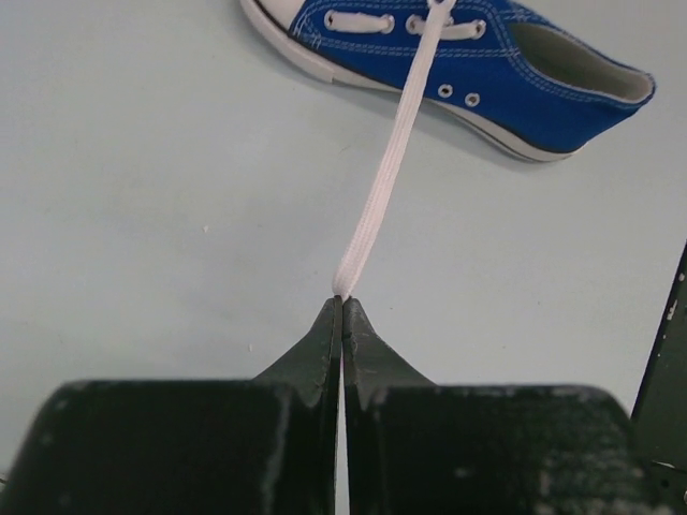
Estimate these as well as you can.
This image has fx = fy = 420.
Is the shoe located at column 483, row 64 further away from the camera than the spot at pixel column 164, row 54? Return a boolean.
False
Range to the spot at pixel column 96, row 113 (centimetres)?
About 28.7 centimetres.
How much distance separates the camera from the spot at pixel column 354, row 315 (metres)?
About 0.127 metres.
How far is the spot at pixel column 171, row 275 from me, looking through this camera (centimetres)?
About 28.9 centimetres.
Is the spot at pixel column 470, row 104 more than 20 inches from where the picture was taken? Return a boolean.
False
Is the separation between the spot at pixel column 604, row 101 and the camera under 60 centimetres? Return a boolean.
True
